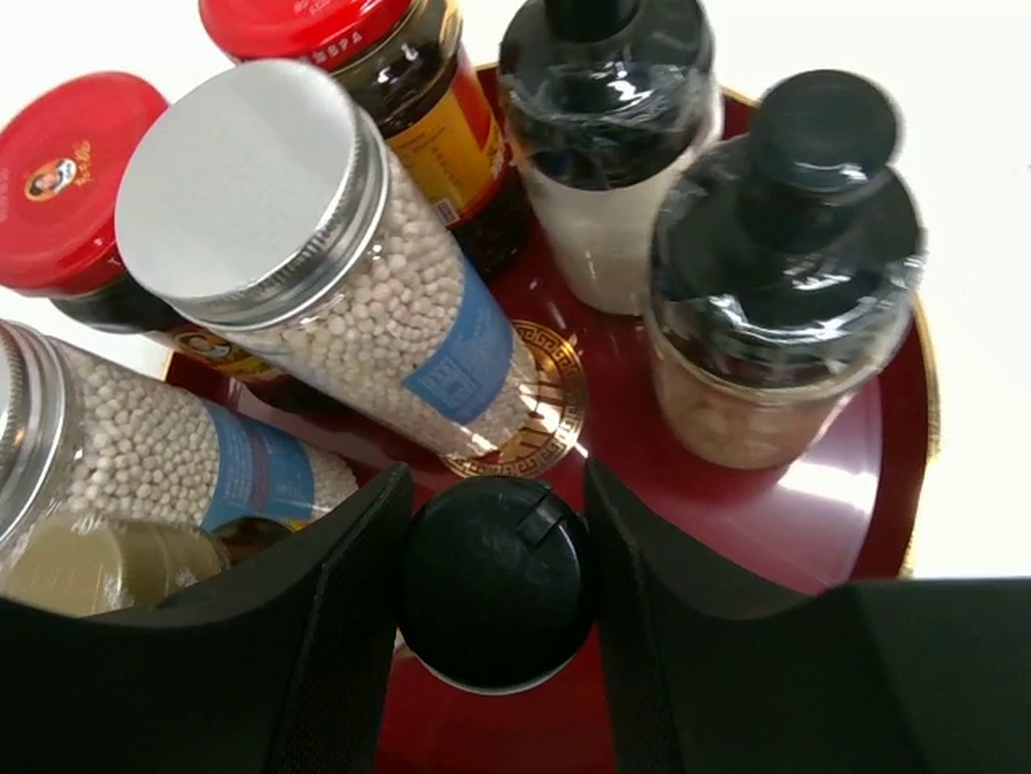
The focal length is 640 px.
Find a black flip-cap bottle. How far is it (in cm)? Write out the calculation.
Location: (495, 587)
Opposite edges: (496, 478), (496, 695)
Size in pixels = 695 − 478 = 217 px
Physical size ≈ 3.9 cm
Depth = focal length × physical size ÷ size in pixels = 640 × 3.9 ÷ 217 = 11.5 cm
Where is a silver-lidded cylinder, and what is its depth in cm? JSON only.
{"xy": [258, 179], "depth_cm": 12.5}
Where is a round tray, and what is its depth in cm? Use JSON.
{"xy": [838, 516], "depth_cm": 21.6}
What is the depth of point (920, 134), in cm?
25.2
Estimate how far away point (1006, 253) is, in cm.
23.0
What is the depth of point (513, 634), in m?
0.112
